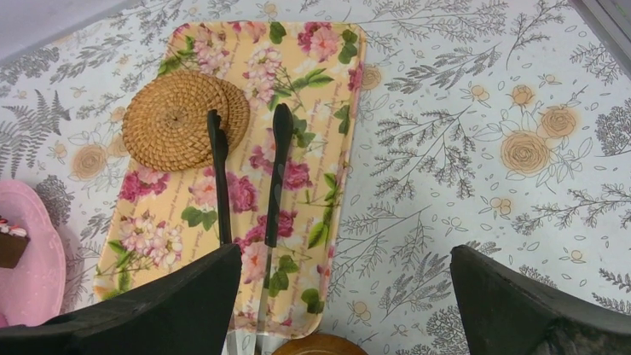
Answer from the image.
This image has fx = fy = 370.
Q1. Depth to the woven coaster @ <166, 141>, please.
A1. It's roughly 34.9 cm from the lens.

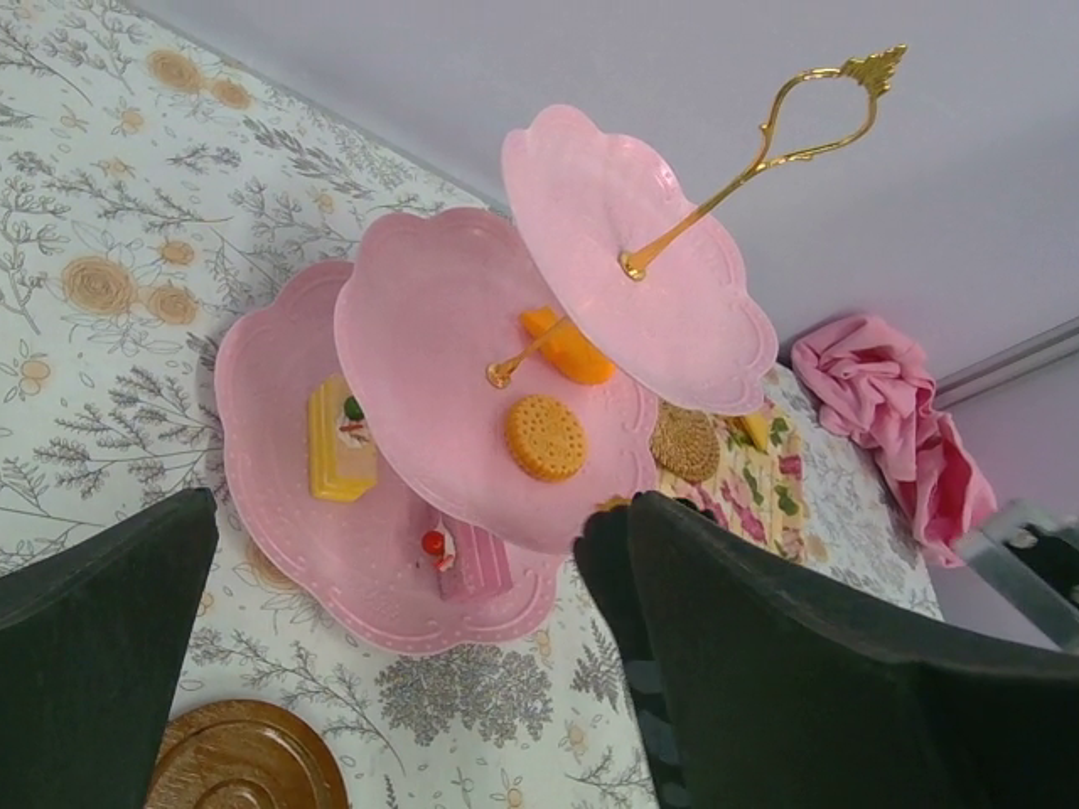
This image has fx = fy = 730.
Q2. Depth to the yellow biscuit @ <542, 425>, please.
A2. It's roughly 37.5 cm from the lens.

